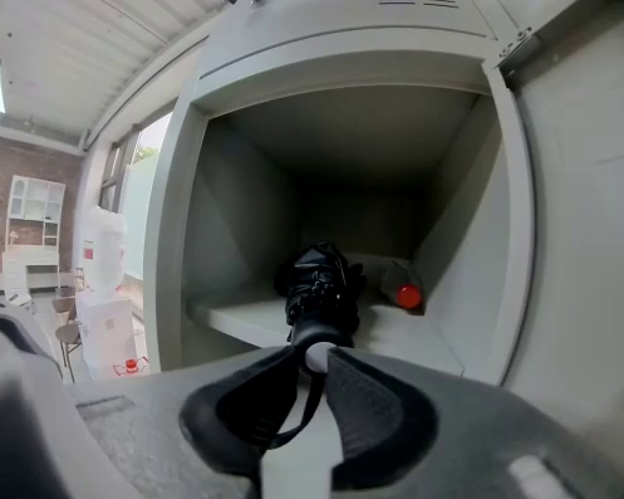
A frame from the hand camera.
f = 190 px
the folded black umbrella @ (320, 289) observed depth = 147 mm
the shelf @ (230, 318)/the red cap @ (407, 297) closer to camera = the shelf
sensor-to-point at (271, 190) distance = 350 mm
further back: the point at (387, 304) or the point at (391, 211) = the point at (391, 211)
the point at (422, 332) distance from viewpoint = 188 mm
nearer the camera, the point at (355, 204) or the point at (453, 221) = the point at (453, 221)
